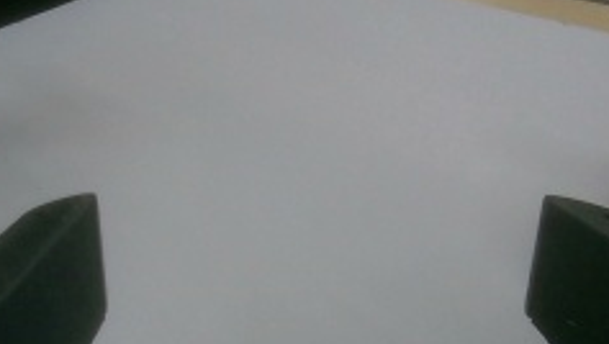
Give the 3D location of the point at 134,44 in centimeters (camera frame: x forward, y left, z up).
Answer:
(44.7, 13.9, 10.3)

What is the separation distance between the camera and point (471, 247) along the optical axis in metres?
0.253

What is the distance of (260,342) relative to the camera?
22.0cm

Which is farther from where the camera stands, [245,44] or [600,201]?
[245,44]

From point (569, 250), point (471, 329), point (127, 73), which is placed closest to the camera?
point (569, 250)

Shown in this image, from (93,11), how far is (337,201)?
352 millimetres

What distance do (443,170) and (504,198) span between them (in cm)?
3.5

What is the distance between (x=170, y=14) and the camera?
491mm

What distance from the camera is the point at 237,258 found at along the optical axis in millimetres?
256

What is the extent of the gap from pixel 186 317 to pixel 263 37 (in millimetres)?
267

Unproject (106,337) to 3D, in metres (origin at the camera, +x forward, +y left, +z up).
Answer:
(0.225, 0.083, -0.069)

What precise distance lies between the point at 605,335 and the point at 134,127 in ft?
1.023

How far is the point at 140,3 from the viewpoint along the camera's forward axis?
51.5 centimetres

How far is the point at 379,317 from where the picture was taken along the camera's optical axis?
0.745 ft

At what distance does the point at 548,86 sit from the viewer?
13.90 inches

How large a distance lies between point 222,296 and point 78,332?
16.1cm

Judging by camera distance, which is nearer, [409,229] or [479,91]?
[409,229]

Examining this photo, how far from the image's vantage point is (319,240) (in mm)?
262

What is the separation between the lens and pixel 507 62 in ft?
1.244

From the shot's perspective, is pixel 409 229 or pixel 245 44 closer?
pixel 409 229

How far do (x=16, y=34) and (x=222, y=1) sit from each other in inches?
7.31

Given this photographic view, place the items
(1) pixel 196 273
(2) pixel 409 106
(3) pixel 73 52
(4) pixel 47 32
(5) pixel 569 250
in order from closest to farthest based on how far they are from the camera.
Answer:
(5) pixel 569 250 < (1) pixel 196 273 < (2) pixel 409 106 < (3) pixel 73 52 < (4) pixel 47 32

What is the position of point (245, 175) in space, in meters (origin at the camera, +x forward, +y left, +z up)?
(0.304, 0.033, -0.002)
